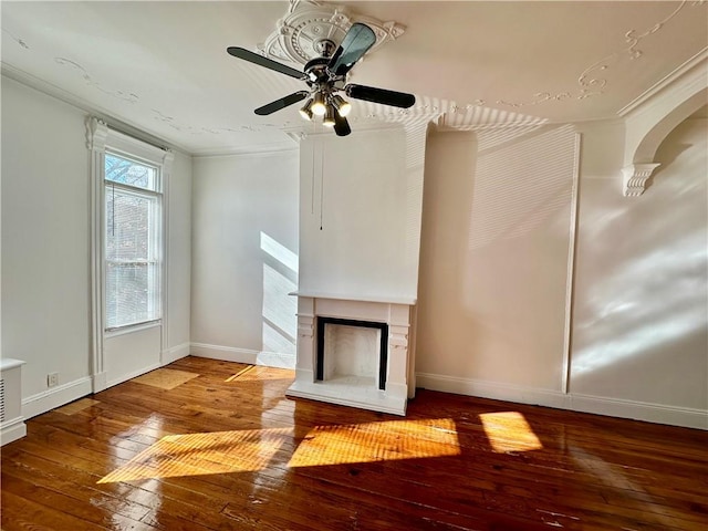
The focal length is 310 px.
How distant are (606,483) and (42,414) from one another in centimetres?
433

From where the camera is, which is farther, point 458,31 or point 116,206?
point 116,206

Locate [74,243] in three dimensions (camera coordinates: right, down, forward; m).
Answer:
(-2.55, -0.20, 2.84)

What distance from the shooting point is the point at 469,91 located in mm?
2434

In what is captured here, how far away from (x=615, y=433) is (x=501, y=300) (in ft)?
4.55

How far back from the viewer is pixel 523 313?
3.12m

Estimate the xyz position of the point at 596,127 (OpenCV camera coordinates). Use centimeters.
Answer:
(224, -127, 288)

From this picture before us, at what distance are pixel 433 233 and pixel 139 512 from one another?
3078mm

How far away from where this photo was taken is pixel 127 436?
7.83ft

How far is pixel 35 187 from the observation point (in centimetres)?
254

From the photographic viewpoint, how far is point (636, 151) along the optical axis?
8.70 feet

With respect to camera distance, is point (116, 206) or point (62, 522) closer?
point (62, 522)

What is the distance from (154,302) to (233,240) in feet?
3.87

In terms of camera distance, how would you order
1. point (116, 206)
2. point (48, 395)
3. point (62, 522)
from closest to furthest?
1. point (62, 522)
2. point (48, 395)
3. point (116, 206)

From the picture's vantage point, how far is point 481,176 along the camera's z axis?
317 cm

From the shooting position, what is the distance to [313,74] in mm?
1728

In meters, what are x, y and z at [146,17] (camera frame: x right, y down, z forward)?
(-1.15, -1.38, 1.73)

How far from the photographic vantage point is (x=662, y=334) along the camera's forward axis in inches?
110

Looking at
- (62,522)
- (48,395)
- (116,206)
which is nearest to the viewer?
(62,522)

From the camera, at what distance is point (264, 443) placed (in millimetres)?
2359

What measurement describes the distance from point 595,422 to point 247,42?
408 cm

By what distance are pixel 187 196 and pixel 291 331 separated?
225 centimetres

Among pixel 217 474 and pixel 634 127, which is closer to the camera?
pixel 217 474
